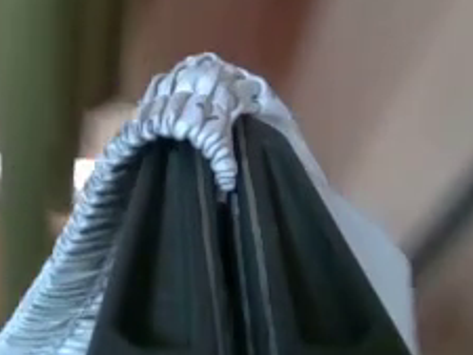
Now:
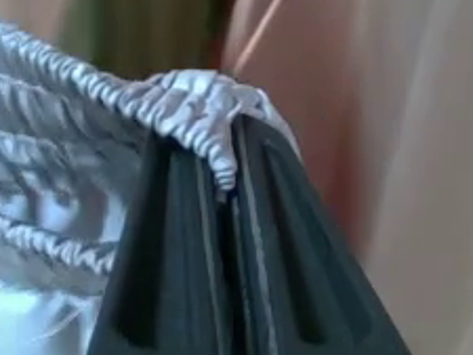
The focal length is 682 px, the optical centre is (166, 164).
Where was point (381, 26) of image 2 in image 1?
out of view
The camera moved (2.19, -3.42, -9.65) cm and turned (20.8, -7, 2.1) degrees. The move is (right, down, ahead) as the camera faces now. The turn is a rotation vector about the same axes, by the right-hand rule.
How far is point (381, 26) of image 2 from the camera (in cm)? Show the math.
Match in image 1: out of view, so can't triangulate
Depth by eye ≈ 62.1 cm
